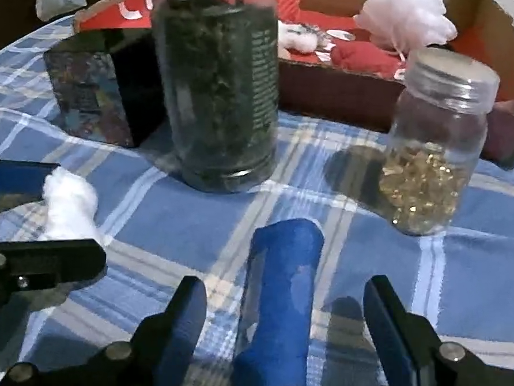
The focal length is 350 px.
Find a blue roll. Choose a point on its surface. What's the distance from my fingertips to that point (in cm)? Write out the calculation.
Where the fingertips would meet: pixel (286, 291), depth ≈ 12.9 cm
Blue roll: pixel (281, 315), depth ≈ 11.4 cm
Ahead = object depth - fingertip depth = 11.4 - 12.9 = -1.5 cm
Right of the fingertips ≈ -0.2 cm
Down from the fingertips ≈ 0.4 cm
Total distance = √(ahead² + right² + down²) = √((-1.5)² + (-0.2)² + 0.4²) = 1.6 cm
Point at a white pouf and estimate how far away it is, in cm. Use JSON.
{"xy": [407, 15], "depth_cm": 27.9}
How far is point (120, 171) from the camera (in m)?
0.188
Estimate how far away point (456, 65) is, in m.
0.123
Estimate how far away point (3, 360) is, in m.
0.101
